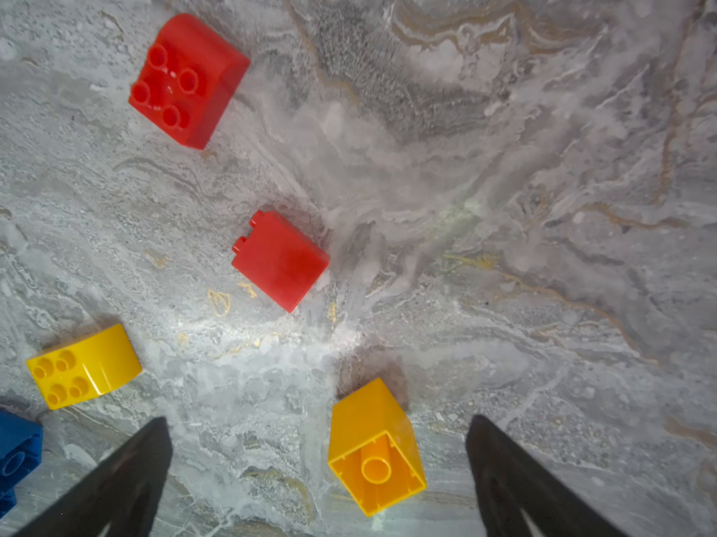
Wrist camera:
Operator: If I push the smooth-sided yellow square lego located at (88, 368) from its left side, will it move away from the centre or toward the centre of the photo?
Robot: toward the centre
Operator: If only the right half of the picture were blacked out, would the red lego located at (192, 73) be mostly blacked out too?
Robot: no
